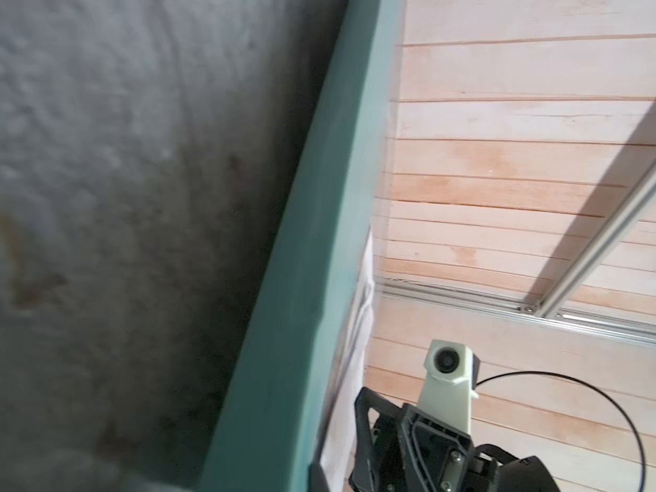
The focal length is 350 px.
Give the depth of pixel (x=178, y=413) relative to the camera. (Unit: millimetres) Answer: 86
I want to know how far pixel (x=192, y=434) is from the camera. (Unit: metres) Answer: 0.094
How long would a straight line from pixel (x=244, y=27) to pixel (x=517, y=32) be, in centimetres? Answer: 50.9
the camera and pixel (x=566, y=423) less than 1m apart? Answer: Yep.
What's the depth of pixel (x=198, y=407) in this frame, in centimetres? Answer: 9.5
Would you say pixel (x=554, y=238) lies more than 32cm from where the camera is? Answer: Yep.
